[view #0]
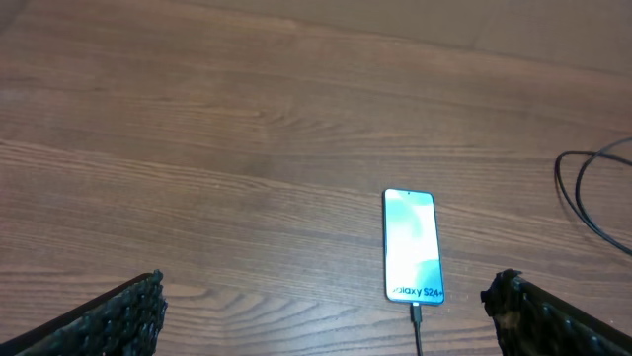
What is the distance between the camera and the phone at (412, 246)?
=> 43.7 cm
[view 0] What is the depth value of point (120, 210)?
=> 42.3 cm
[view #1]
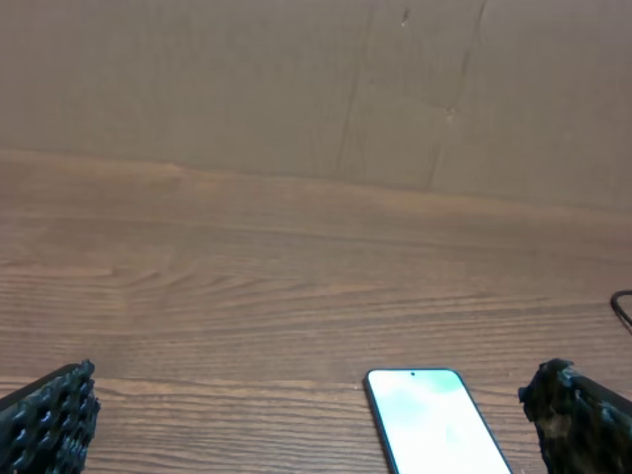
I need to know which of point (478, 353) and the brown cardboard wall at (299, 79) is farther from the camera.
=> the brown cardboard wall at (299, 79)
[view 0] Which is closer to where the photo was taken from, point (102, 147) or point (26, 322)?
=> point (26, 322)
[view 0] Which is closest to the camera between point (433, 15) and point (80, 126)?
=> point (80, 126)
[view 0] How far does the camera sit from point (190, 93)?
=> 53.1 cm
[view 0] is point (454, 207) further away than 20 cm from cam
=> yes
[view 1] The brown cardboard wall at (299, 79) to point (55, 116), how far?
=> 32.2 cm
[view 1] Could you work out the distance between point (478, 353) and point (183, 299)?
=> 25.3 cm
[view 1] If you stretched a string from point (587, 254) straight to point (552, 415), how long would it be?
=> 57.6 cm
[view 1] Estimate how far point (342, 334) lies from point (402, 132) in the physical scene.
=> 36.3 cm
